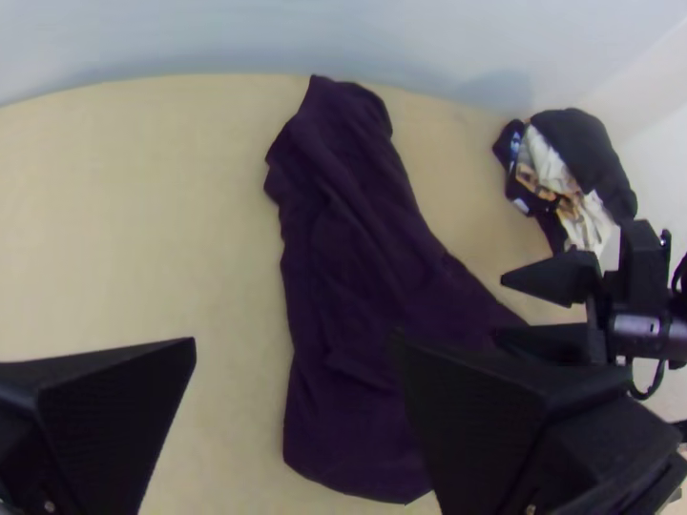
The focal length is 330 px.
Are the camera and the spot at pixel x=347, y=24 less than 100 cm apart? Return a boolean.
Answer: True
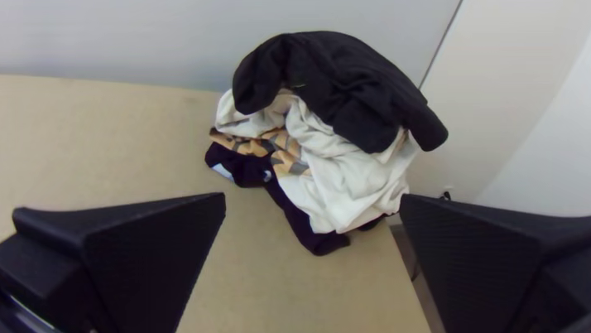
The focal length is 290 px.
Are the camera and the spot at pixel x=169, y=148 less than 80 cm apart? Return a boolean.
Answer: True
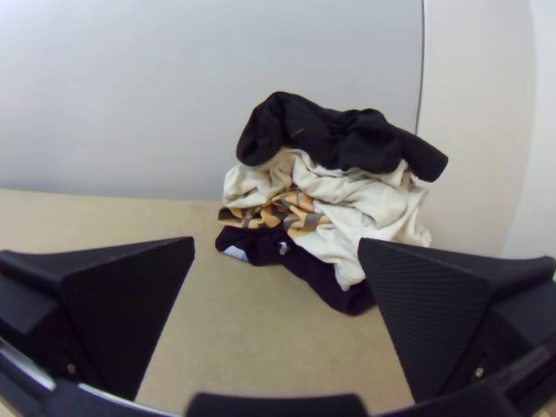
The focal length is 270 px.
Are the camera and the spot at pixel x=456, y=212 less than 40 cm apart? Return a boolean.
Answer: False
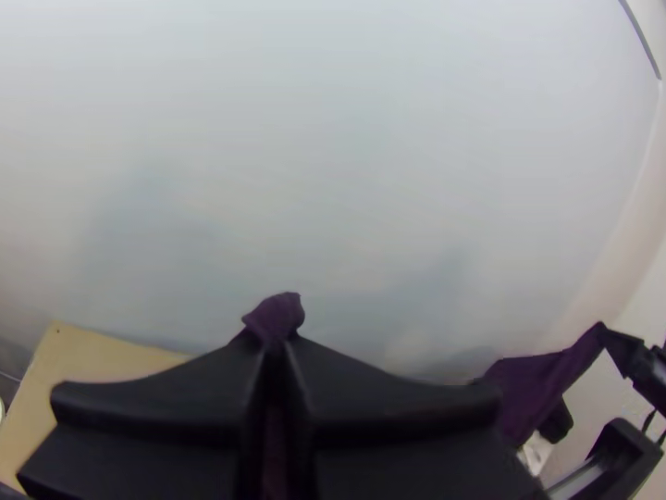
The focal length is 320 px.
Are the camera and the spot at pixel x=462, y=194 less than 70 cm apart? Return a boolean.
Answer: True
